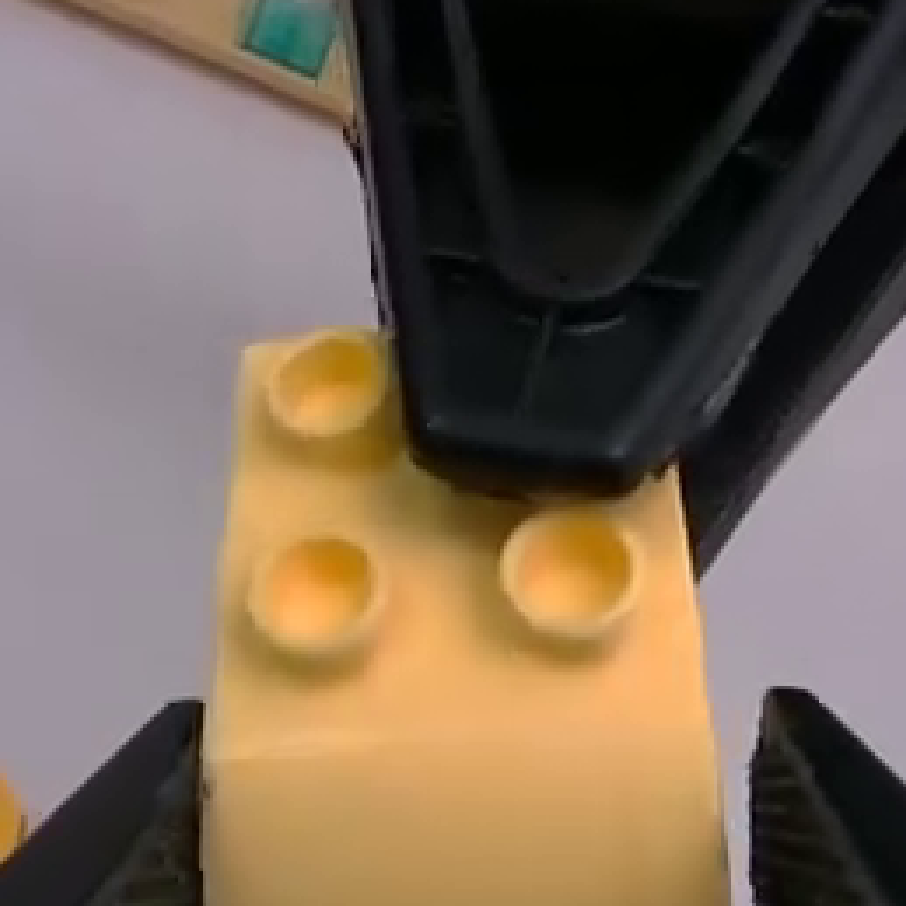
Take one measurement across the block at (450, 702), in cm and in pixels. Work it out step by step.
True span ≈ 3.1 cm
Edges: (208, 716), (704, 689)
Span in pixels = √((704 - 208)² + (716 - 689)²) = 497 px
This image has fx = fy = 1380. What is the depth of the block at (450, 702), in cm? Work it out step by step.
Distance from the camera = focal length × true span / span in pixels = 1380 × 3.1 / 497 = 8.6 cm
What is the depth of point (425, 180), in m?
0.10
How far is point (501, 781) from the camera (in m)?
0.08
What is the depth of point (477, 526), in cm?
9.3
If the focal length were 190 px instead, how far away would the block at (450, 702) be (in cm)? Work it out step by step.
Distance from the camera = focal length × true span / span in pixels = 190 × 3.1 / 497 = 1.2 cm
